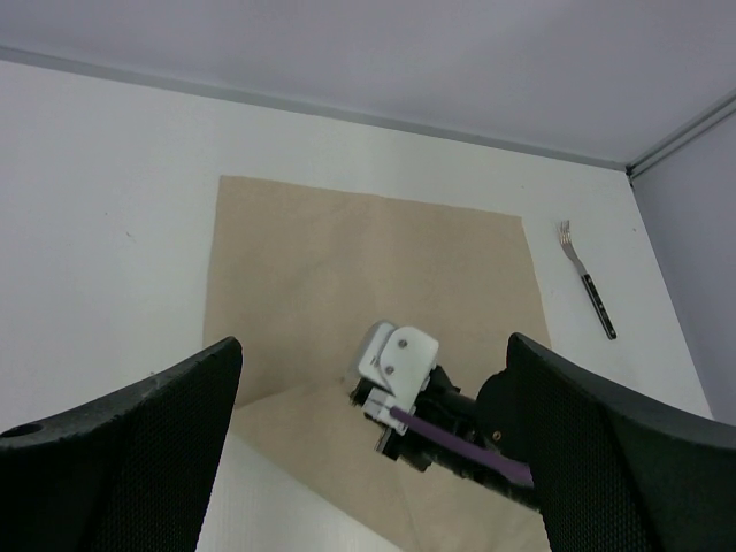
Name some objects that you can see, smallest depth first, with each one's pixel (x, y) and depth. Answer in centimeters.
brown paper sheet: [299, 275], 58.5 cm
fork with black handle: [564, 228], 79.9 cm

